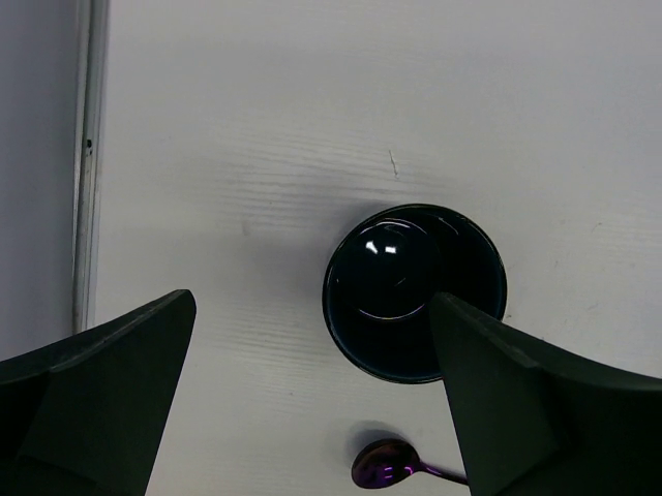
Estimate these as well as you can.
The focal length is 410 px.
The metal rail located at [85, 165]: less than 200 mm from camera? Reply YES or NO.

NO

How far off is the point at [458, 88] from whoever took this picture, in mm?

The depth is 262 mm.

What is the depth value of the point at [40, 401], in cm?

It's about 7.1 cm away.

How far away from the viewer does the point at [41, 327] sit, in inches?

Its depth is about 10.8 in.

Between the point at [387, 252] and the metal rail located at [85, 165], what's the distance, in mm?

~208 mm

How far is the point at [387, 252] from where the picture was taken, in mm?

265 mm from the camera.

